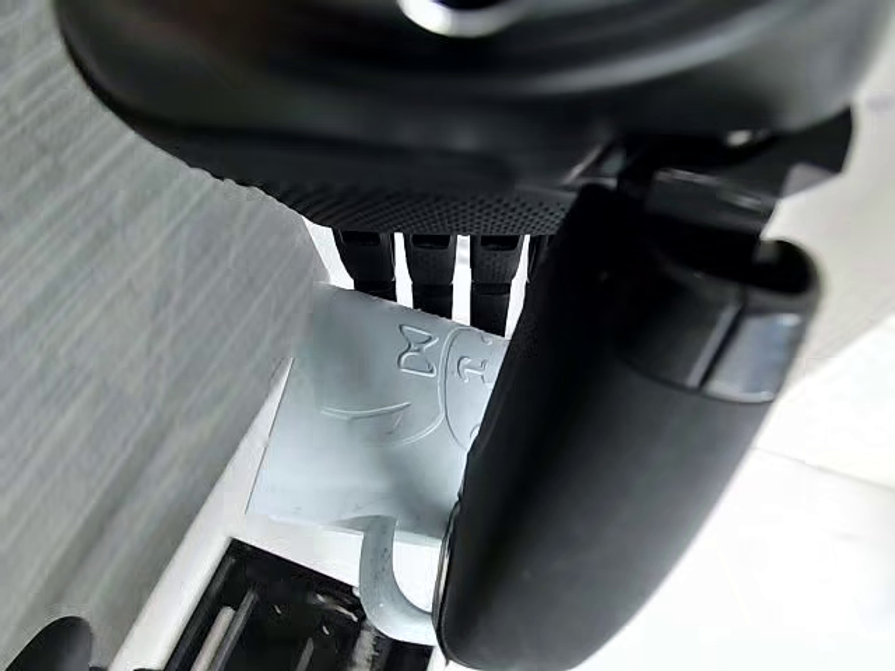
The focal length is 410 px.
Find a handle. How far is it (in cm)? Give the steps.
Pixel: (381, 579)
Edges: (365, 530), (408, 642)
Span in pixels = √((408 − 365)² + (642 − 530)²) = 120 px
Real span ≈ 2.7 cm
Distance = focal length × real span / span in pixels = 410 × 2.7 / 120 = 9.2 cm
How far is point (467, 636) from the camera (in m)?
0.064
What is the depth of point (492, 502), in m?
0.054
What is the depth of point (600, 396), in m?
0.043
